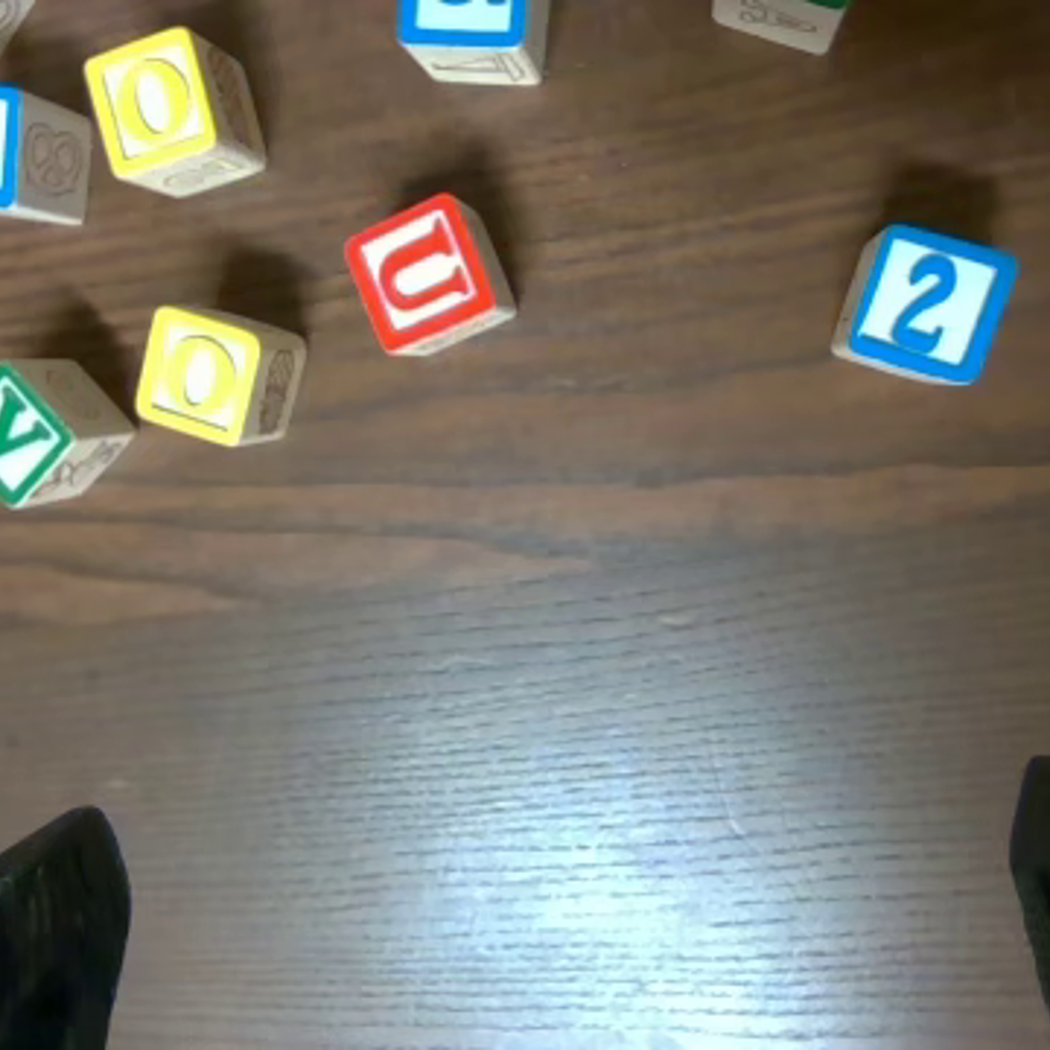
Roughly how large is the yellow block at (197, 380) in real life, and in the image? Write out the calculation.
Physical size ≈ 3.1 cm
Edges: (185, 433), (212, 316)
Size in pixels = √((212 - 185)² + (433 - 316)²) = 120 px
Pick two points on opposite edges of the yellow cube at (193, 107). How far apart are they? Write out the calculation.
Physical size ≈ 3.9 cm
Edges: (104, 134), (249, 91)
Size in pixels = √((249 - 104)² + (134 - 91)²) = 151 px
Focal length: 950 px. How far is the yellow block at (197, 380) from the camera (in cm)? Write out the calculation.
Depth = focal length · physical size / size in pixels = 950 · 3.1 / 120 = 24.5 cm
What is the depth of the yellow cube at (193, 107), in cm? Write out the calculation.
Depth = focal length · physical size / size in pixels = 950 · 3.9 / 151 = 24.5 cm
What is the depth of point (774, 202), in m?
0.24
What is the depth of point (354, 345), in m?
0.26
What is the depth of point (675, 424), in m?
0.25
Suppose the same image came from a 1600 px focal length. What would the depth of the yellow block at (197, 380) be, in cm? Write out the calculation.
Depth = focal length · physical size / size in pixels = 1600 · 3.1 / 120 = 41.3 cm
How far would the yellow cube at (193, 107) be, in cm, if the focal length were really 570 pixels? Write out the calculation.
Depth = focal length · physical size / size in pixels = 570 · 3.9 / 151 = 14.7 cm
